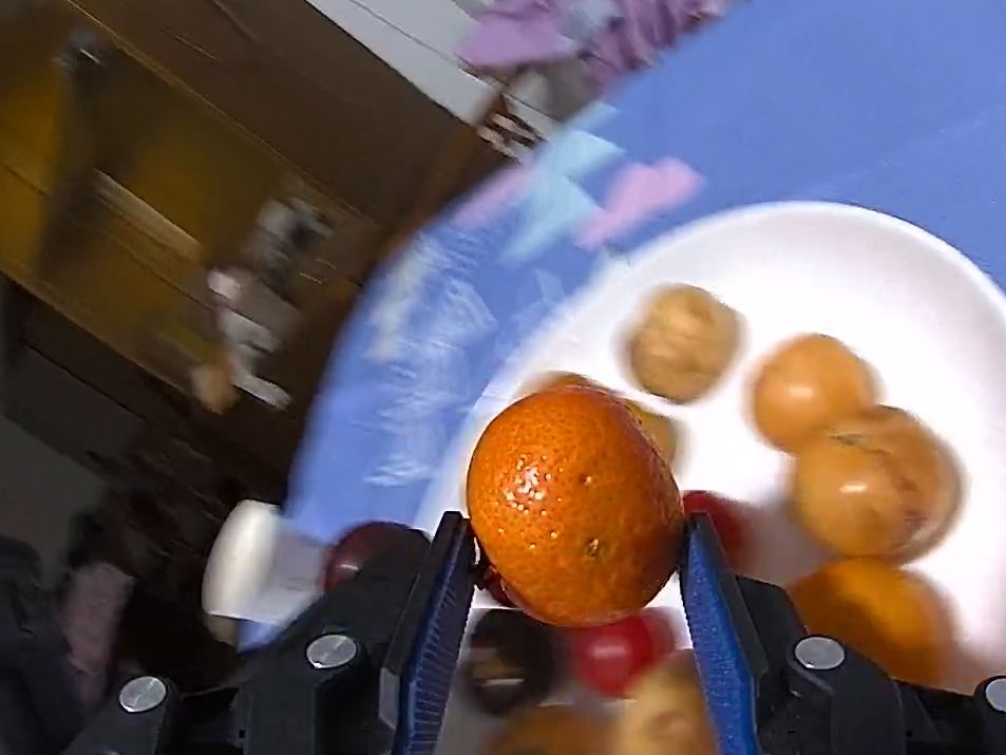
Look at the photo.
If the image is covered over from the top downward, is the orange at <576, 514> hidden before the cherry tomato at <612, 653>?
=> yes
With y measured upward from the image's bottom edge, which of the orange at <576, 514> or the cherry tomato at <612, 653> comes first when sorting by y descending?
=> the orange
